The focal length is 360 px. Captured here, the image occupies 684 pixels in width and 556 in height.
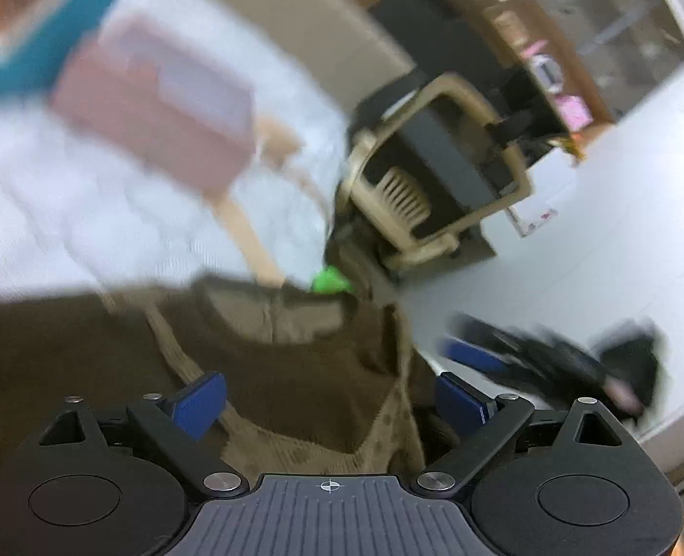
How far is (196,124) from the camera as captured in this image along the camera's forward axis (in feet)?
0.848

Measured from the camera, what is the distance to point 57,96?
7.48 inches

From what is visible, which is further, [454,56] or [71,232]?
[454,56]

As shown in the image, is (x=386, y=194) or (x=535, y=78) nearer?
(x=535, y=78)

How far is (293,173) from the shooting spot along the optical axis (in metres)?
0.496

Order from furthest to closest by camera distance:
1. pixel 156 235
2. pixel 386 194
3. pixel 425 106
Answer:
pixel 386 194 > pixel 425 106 > pixel 156 235

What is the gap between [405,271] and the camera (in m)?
2.161

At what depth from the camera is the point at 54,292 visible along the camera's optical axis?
0.504ft

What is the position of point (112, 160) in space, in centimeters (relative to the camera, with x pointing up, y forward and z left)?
(9.5, 23.8, 18.1)

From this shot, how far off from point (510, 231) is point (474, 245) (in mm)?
270

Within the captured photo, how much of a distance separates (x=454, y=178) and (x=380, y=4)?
0.996m

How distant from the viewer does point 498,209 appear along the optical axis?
3.633 feet

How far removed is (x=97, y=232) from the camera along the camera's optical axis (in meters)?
0.198

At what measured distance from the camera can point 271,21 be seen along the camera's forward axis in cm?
105.9

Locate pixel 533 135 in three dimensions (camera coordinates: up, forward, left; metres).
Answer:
(0.429, 0.924, -0.575)

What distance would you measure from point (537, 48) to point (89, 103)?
2043 millimetres

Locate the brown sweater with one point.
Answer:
(278, 356)

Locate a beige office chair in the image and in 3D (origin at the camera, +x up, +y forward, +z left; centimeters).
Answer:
(404, 199), at (24.9, 113.2, -19.8)

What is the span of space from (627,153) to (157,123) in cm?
196.2
